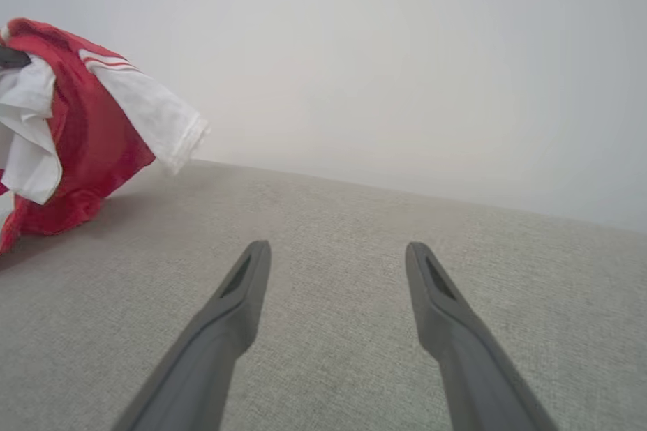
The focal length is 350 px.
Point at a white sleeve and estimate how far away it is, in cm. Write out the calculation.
Position in the image: (13, 145)
Opposite edges: (6, 187), (47, 64)
Span in pixels = √((47 − 6)² + (187 − 64)²) = 130 px
Physical span ≈ 11.2 cm
Distance from the camera = focal length × physical span ÷ span in pixels = 350 × 11.2 ÷ 130 = 30.2 cm
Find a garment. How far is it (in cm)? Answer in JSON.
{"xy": [84, 138], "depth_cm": 33.5}
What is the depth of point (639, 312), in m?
0.214
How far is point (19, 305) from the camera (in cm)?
27.8
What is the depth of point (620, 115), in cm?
41.5
